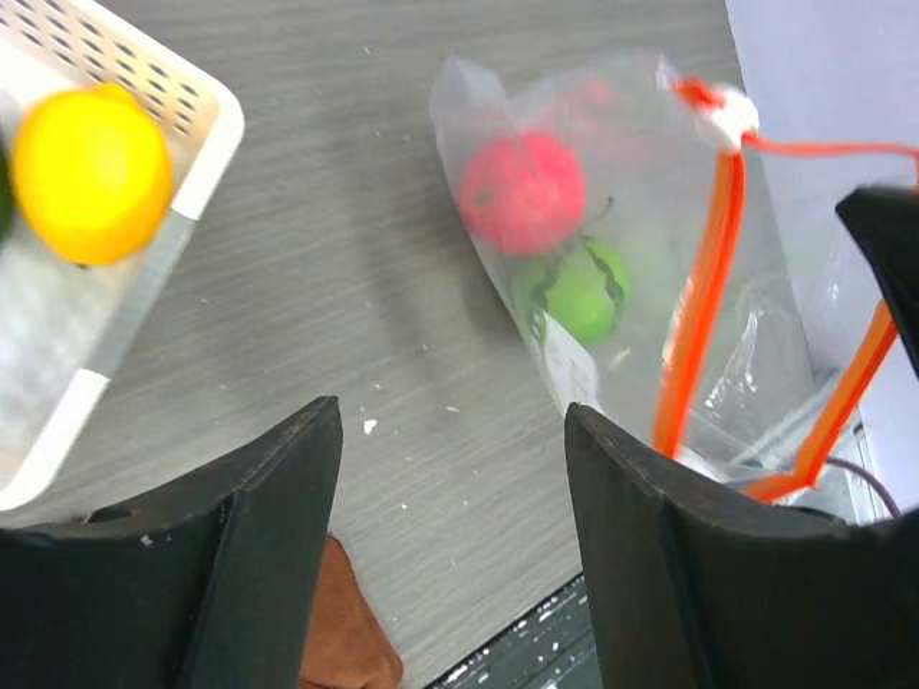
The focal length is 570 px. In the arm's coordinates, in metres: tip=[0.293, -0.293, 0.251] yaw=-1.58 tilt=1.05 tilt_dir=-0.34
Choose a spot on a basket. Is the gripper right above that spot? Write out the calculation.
Basket: at (72, 319)
Spot straight below the gripper: (269, 397)
Offset right in the picture ≈ -0.105 m
Offset up in the picture ≈ 0.042 m
Picture right, in the arm's axes = (cos(yaw), sin(yaw)) = (cos(-1.58), sin(-1.58)) = (-0.009, -1.000)
Picture up, in the arm's axes = (-sin(yaw), cos(yaw)) = (1.000, -0.009)
Move = offset right × picture right + offset up × picture up = -0.105 × (-0.009, -1.000) + 0.042 × (1.000, -0.009) = (0.043, 0.105) m
Target = tip + move = (0.293, -0.293) + (0.043, 0.105) = (0.336, -0.188) m
Distance to move = √(0.043² + 0.105²) = 0.113 m
Lined up (within 0.02 m)? 0.113 ≥ 0.02, so no
